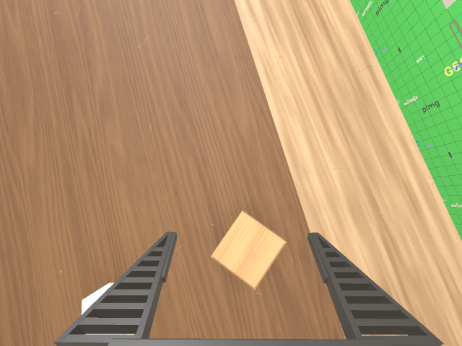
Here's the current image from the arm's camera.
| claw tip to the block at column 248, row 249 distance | 14 millimetres |
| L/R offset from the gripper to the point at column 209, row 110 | left: 25 millimetres |
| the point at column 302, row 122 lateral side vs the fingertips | right |
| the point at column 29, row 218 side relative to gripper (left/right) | left |
